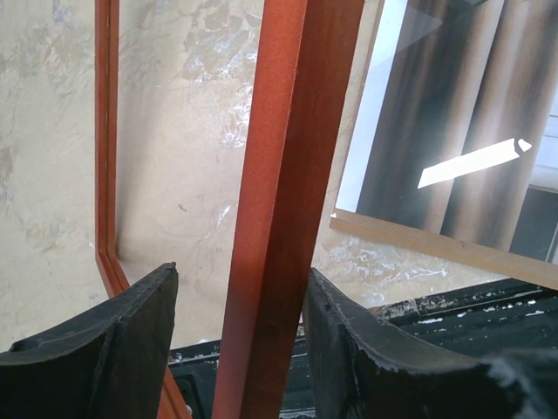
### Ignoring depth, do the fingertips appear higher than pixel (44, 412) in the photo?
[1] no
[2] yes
[2]

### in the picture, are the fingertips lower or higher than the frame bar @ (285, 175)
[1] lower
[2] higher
[1]

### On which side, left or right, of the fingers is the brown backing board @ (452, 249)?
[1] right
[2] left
[1]

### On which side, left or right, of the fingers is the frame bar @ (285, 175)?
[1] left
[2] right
[2]

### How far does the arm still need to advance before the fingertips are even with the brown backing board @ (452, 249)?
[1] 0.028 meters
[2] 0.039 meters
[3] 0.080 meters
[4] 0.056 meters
[3]

